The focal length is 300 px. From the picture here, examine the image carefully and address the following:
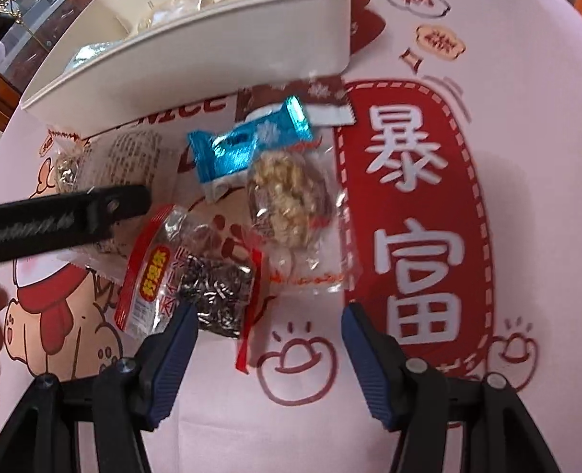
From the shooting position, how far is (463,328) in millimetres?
139

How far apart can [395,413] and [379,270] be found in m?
0.101

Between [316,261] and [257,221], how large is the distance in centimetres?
4.1

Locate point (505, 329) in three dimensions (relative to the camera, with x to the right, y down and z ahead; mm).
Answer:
(127, 55, 132)

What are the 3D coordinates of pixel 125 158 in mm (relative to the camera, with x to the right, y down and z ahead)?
(-106, -50, 162)

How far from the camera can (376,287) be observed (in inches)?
6.14

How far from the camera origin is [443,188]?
165 mm

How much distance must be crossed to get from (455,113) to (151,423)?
243 mm

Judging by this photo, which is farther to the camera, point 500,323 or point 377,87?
point 377,87

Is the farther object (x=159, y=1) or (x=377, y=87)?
(x=159, y=1)

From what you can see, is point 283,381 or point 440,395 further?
point 283,381

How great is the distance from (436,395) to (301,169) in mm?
124

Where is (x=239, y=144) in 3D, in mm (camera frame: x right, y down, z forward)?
(-31, -56, 171)

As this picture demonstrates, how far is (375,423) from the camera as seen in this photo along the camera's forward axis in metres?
0.132

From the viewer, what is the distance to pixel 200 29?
147 millimetres

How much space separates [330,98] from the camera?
0.615 ft

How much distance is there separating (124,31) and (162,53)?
10.92 inches

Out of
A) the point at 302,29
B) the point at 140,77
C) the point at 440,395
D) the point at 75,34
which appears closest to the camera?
the point at 440,395

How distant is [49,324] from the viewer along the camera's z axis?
187 millimetres

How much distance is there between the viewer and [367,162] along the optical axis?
0.179m

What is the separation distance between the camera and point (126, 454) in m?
0.042

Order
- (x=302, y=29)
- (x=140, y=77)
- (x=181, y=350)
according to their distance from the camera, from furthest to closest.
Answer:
1. (x=140, y=77)
2. (x=302, y=29)
3. (x=181, y=350)

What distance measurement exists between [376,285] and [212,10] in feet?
0.622
